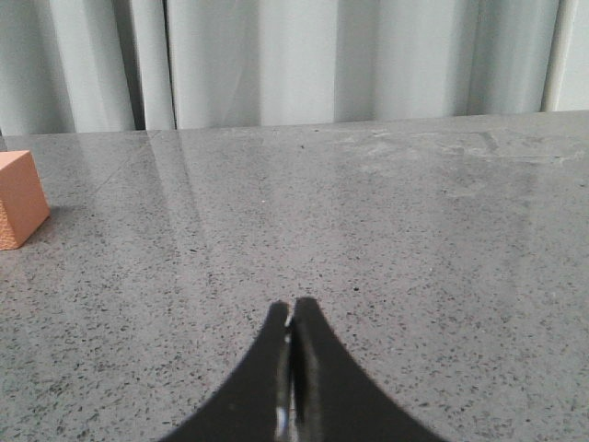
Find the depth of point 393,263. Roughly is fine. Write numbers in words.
Twelve inches
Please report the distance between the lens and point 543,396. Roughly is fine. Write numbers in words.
Eight inches
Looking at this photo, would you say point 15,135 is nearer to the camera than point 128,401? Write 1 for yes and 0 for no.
0
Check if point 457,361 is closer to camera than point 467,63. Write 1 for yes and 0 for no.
1
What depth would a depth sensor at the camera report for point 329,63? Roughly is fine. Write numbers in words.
Twenty-four inches
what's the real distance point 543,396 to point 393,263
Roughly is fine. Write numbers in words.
Five inches
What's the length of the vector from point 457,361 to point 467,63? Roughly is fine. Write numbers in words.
Twenty-one inches
